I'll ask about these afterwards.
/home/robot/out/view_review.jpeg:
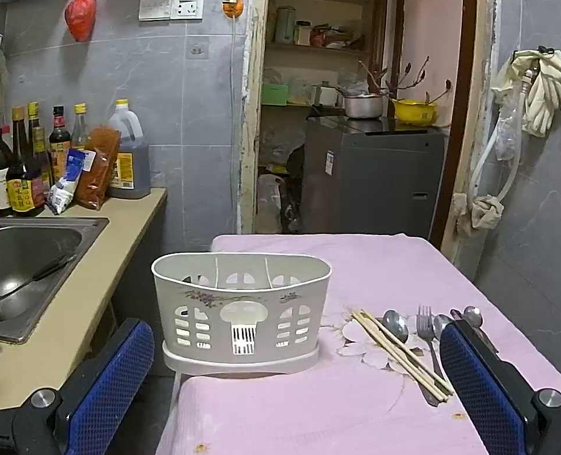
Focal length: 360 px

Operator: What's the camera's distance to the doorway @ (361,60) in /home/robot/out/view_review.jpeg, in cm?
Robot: 212.7 centimetres.
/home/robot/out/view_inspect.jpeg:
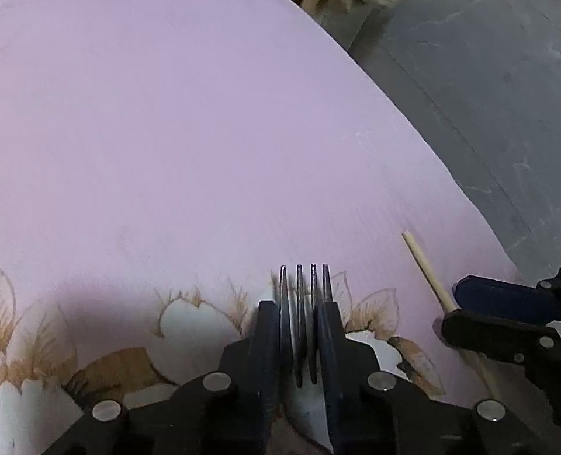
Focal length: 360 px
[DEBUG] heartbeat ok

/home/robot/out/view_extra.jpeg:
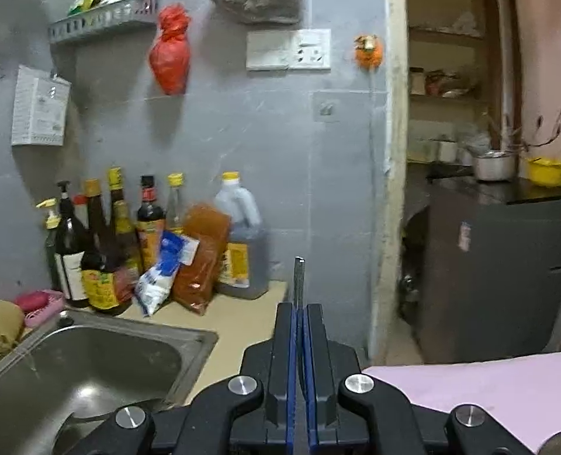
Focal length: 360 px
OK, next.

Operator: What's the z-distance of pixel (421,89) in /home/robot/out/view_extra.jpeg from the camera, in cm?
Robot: 181.6 centimetres.
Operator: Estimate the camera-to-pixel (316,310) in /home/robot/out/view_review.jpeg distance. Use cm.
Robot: 38.4 centimetres.
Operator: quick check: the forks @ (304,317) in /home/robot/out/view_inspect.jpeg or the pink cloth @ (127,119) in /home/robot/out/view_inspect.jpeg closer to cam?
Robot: The forks.
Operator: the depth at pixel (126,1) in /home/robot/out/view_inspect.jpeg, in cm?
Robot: 19.7 centimetres.
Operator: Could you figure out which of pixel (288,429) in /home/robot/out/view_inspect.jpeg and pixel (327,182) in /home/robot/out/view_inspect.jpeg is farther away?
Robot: Pixel (327,182) in /home/robot/out/view_inspect.jpeg.
